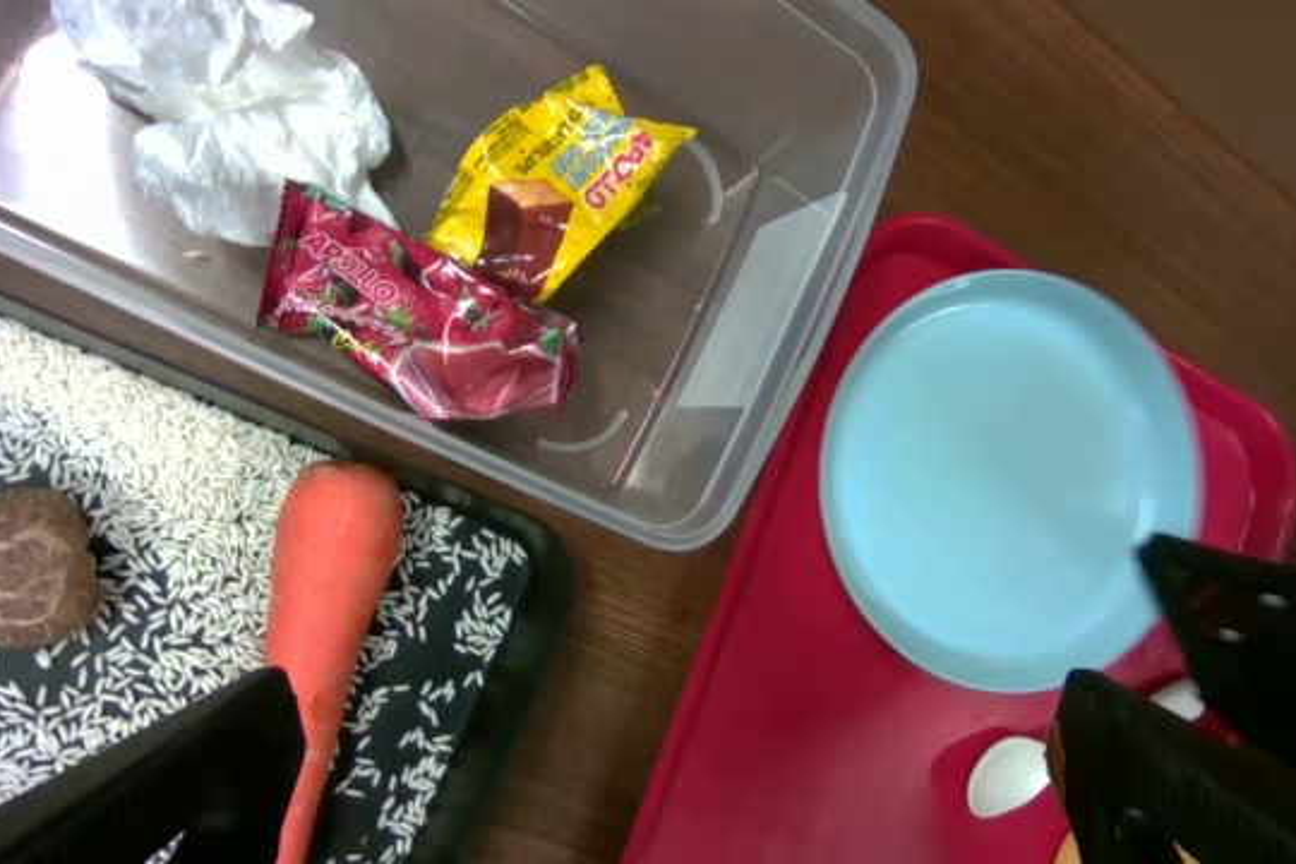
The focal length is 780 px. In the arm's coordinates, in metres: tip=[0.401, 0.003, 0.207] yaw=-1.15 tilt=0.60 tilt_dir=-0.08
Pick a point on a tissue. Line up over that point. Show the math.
Tissue: at (262, 106)
Spot straight below the gripper: (504, 551)
Error right in the image ~ -0.082 m
Error up in the image ~ 0.146 m
Image right, in the arm's axes = (cos(yaw), sin(yaw)) = (cos(-1.15), sin(-1.15)) = (0.408, -0.913)
Image up, in the arm's axes = (-sin(yaw), cos(yaw)) = (0.913, 0.408)
Move = error right * image right + error up * image up = -0.082 * (0.408, -0.913) + 0.146 * (0.913, 0.408) = (0.100, 0.134) m
Target = tip + move = (0.401, 0.003) + (0.100, 0.134) = (0.501, 0.137) m
Distance to move = sqrt(0.100**2 + 0.134**2) = 0.167 m
Lined up to begin with (within 0.02 m)? 0.167 >= 0.02, so no
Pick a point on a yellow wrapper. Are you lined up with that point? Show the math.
Yellow wrapper: at (562, 166)
Spot straight below the gripper: (504, 551)
Error right in the image ~ 0.014 m
Error up in the image ~ 0.138 m
Image right, in the arm's axes = (cos(yaw), sin(yaw)) = (cos(-1.15), sin(-1.15)) = (0.408, -0.913)
Image up, in the arm's axes = (-sin(yaw), cos(yaw)) = (0.913, 0.408)
Move = error right * image right + error up * image up = 0.014 * (0.408, -0.913) + 0.138 * (0.913, 0.408) = (0.132, 0.044) m
Target = tip + move = (0.401, 0.003) + (0.132, 0.044) = (0.533, 0.047) m
Distance to move = sqrt(0.132**2 + 0.044**2) = 0.139 m
Lined up (within 0.02 m)? 0.139 >= 0.02, so no
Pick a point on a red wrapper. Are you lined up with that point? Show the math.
Red wrapper: at (471, 349)
Spot straight below the gripper: (504, 551)
Error right in the image ~ -0.016 m
Error up in the image ~ 0.072 m
Image right, in the arm's axes = (cos(yaw), sin(yaw)) = (cos(-1.15), sin(-1.15)) = (0.408, -0.913)
Image up, in the arm's axes = (-sin(yaw), cos(yaw)) = (0.913, 0.408)
Move = error right * image right + error up * image up = -0.016 * (0.408, -0.913) + 0.072 * (0.913, 0.408) = (0.059, 0.044) m
Target = tip + move = (0.401, 0.003) + (0.059, 0.044) = (0.460, 0.047) m
Distance to move = sqrt(0.059**2 + 0.044**2) = 0.074 m
Lined up (within 0.02 m)? 0.074 >= 0.02, so no
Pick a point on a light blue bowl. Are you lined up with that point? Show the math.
Light blue bowl: at (1009, 454)
Spot straight below the gripper: (504, 551)
Error right in the image ~ 0.237 m
Error up in the image ~ 0.042 m
Image right, in the arm's axes = (cos(yaw), sin(yaw)) = (cos(-1.15), sin(-1.15)) = (0.408, -0.913)
Image up, in the arm's axes = (-sin(yaw), cos(yaw)) = (0.913, 0.408)
Move = error right * image right + error up * image up = 0.237 * (0.408, -0.913) + 0.042 * (0.913, 0.408) = (0.135, -0.199) m
Target = tip + move = (0.401, 0.003) + (0.135, -0.199) = (0.536, -0.196) m
Distance to move = sqrt(0.135**2 + (-0.199)**2) = 0.240 m
Lined up (within 0.02 m)? 0.240 >= 0.02, so no
